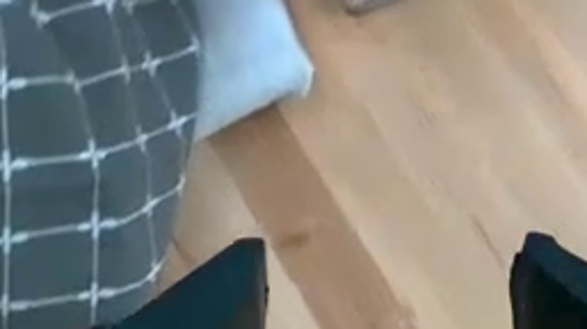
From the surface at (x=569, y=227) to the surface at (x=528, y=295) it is 11.8 inches.
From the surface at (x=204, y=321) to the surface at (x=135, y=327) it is 0.3 inches.
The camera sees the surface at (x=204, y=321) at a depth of 3.0 inches.
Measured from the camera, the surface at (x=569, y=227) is 14.6 inches away.
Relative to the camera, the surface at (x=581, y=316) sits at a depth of 3.2 inches.
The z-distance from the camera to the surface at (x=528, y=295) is 3.7 inches.
